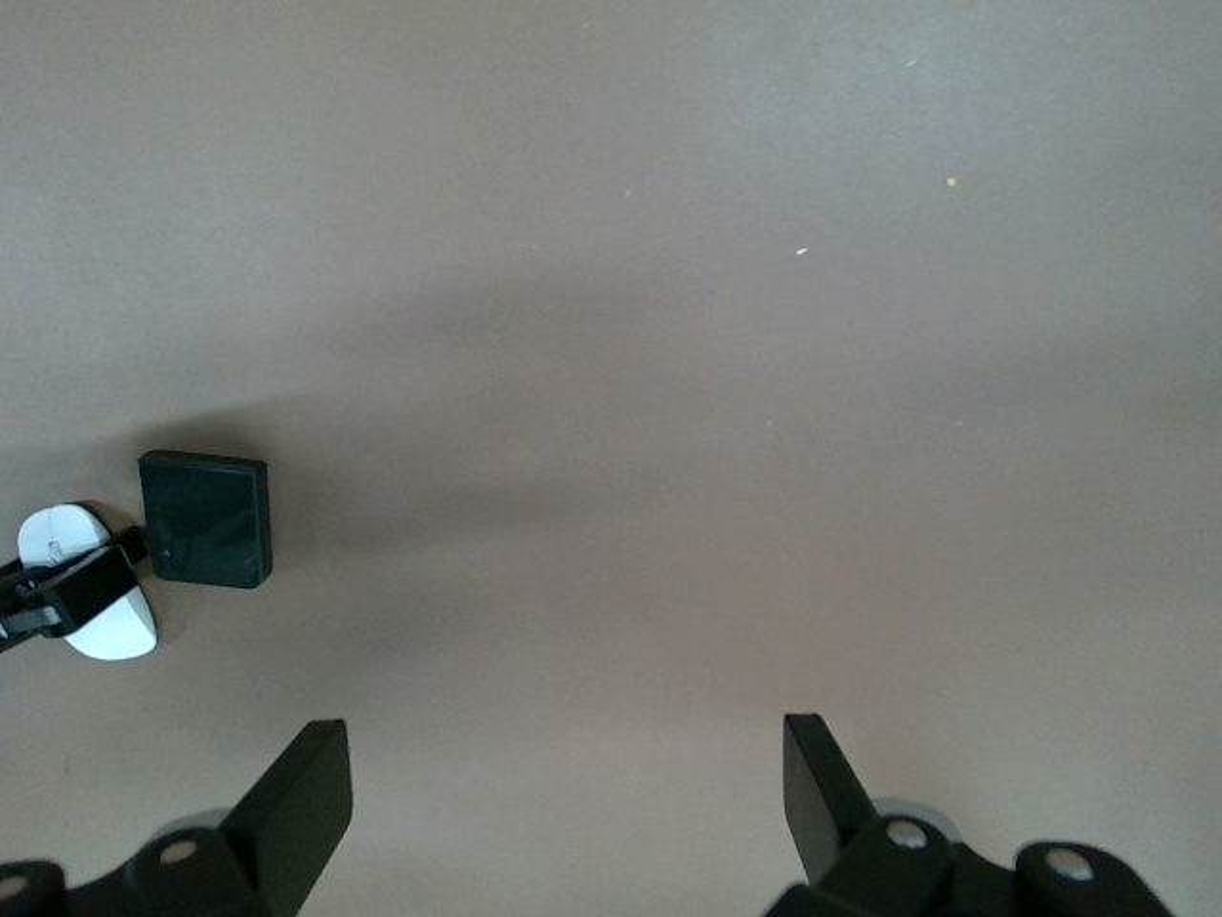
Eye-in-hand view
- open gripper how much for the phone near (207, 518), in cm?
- Best guess: 7.6 cm.
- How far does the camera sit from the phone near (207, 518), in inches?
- 17.8 in.
